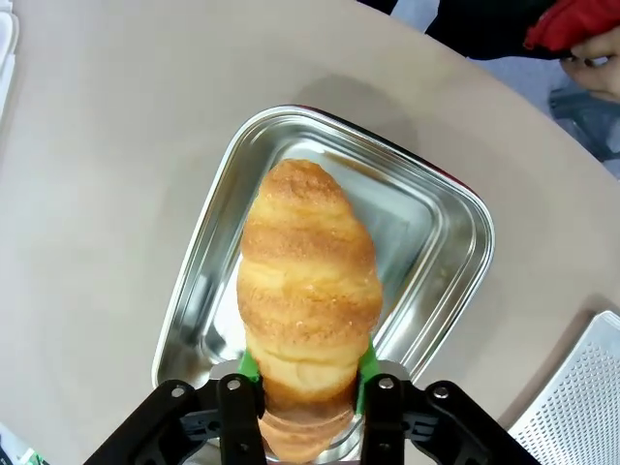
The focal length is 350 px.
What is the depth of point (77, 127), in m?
0.199
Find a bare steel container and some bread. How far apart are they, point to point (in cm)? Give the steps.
Bare steel container: pixel (429, 225), depth ≈ 19.4 cm
Bread: pixel (308, 285), depth ≈ 10.5 cm
Difference across the image ≈ 7.2 cm
Depth difference = 19.4 − 10.5 = 8.9 cm
Total distance = √(difference across the image² + depth difference²) = √(7.2² + 8.9²) = 11.4 cm
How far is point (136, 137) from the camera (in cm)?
19.8
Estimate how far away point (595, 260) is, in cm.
19.2
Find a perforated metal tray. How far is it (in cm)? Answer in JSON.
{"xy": [569, 426], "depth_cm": 22.8}
